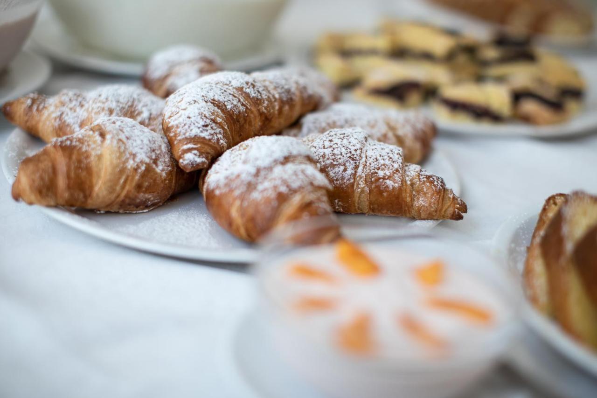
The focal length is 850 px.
<question>How far is the croissant at (104,169) from where the picture was taken? Give it in centimetres.</question>
<answer>38.6 cm</answer>
<question>How far is the white saucer at (113,63) from where the picture was taken? Give it in centimetres.</question>
<answer>54.0 cm</answer>
<question>How far is the orange fruit slice at (356,259) from where the picture was taken? Give it in centimetres.</question>
<answer>32.6 cm</answer>
<question>How far is the pastry with chocolate filling at (402,83) from where the picture was taken? Give it in centimetres.</question>
<answer>56.9 cm</answer>
<question>How far is the surface at (344,80) from where the picture was taken? Give it in centimetres.</question>
<answer>59.5 cm</answer>
<question>How far is the surface at (127,2) from where the picture was taken? Give it in centimetres.</question>
<answer>52.2 cm</answer>
<question>Which one's nearer, the surface at (298,247) or the surface at (422,33)?</question>
<answer>the surface at (298,247)</answer>
<question>Could you tell me how far apart the white saucer at (113,63) and the croissant at (104,169) really are? Give it in centimetres.</question>
<answer>17.2 cm</answer>
